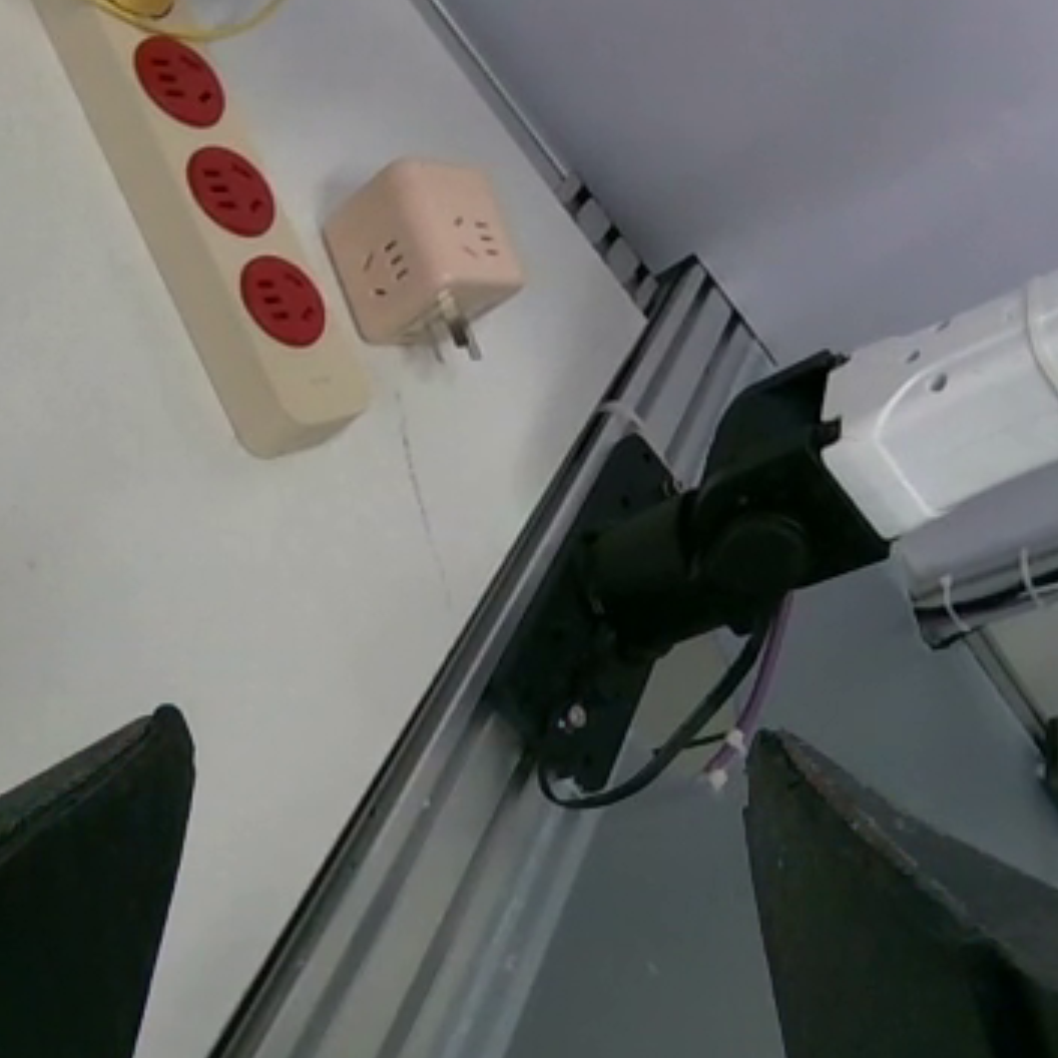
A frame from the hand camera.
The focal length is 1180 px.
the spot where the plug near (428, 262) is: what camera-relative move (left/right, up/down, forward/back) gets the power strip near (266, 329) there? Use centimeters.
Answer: right by 5.5, then up by 3.8, then forward by 4.7
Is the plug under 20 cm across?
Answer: yep
